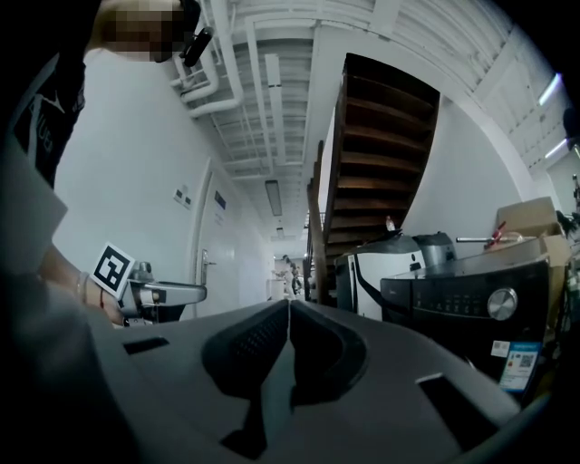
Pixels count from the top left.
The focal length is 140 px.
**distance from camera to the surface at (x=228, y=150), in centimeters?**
Roughly 167 centimeters from the viewpoint.

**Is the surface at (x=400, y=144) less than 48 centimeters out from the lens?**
No

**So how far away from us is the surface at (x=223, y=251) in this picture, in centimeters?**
It's about 159 centimeters away.

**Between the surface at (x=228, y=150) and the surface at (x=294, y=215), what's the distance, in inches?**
About 92 inches, straight-line.

